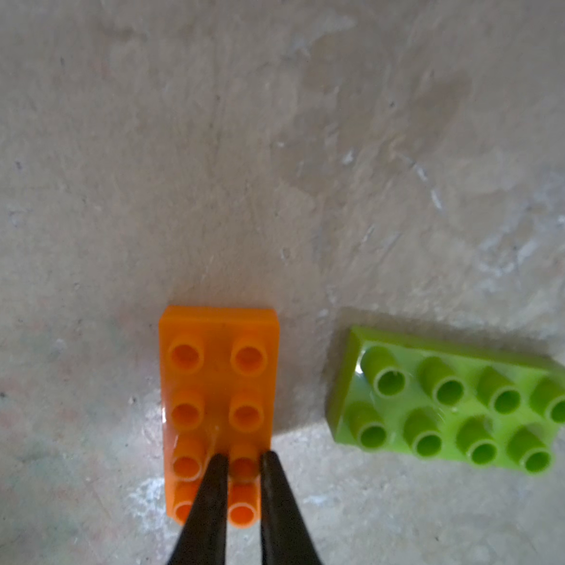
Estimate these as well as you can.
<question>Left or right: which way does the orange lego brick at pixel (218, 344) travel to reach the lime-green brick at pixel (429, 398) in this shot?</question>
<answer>Right</answer>
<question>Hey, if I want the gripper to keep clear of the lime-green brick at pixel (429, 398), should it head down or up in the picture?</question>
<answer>Down</answer>
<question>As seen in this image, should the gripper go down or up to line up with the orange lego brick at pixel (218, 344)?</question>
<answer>Up</answer>
